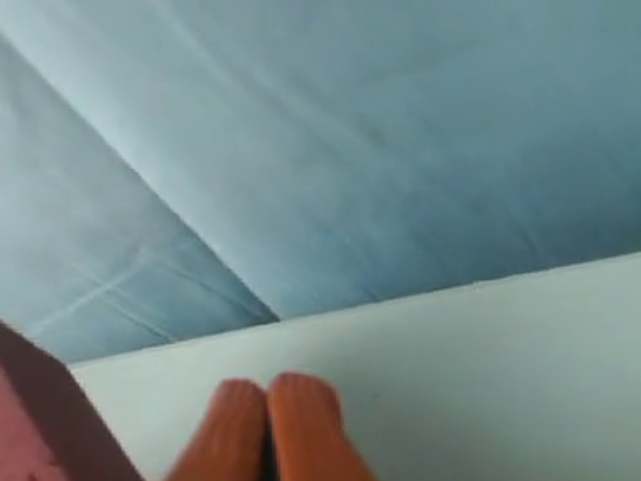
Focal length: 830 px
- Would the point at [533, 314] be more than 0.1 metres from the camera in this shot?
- yes
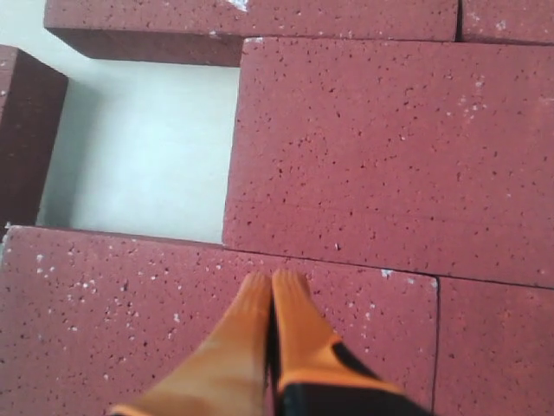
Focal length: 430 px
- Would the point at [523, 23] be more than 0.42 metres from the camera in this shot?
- no
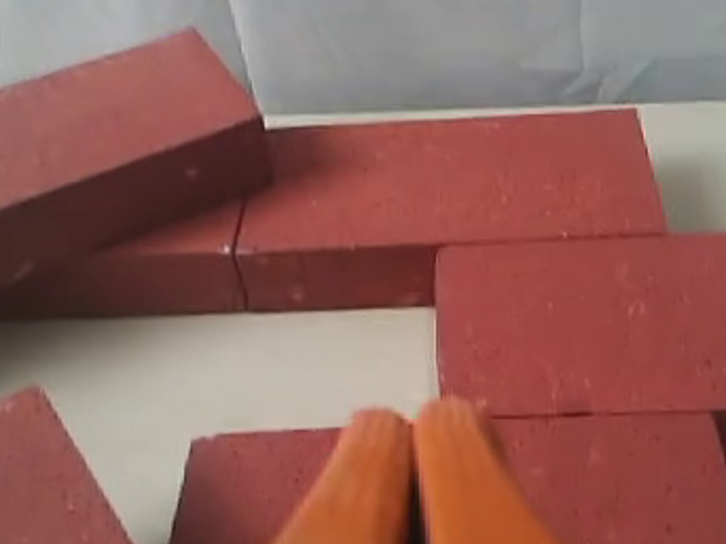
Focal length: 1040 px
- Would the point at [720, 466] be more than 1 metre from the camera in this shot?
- no
